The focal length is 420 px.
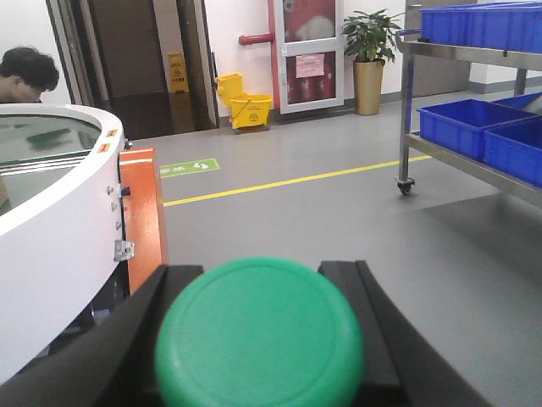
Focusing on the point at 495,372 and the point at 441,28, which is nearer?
the point at 495,372

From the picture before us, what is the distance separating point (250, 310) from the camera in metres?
0.082

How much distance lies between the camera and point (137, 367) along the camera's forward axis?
84 millimetres

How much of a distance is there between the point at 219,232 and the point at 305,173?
0.958 metres

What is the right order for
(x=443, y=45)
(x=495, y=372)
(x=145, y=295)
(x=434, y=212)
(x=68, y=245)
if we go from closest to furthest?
1. (x=145, y=295)
2. (x=68, y=245)
3. (x=495, y=372)
4. (x=443, y=45)
5. (x=434, y=212)

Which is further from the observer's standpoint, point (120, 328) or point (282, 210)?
point (282, 210)

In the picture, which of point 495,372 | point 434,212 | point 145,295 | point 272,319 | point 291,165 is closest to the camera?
point 272,319

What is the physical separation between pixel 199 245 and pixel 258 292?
7.063ft

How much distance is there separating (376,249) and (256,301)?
80.24 inches

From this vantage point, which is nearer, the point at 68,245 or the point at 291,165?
the point at 68,245

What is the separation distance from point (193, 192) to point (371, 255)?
1360mm

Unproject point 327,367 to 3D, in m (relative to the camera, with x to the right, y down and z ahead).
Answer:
(0.012, 0.031, 0.072)

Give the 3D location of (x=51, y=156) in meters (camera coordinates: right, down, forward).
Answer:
(-0.570, -0.079, 1.163)

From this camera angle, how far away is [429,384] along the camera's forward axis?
2.84 inches

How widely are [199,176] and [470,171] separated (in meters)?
1.857

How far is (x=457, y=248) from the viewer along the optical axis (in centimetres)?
198.0

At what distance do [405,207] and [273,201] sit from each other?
2.540 ft

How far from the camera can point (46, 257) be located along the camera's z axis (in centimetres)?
74.4

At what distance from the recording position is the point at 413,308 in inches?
63.93

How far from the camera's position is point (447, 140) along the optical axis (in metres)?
2.117

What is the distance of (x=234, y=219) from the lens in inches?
95.85

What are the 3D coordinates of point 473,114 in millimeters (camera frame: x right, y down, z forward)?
(1203, -393, 2351)

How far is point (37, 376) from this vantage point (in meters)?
0.072
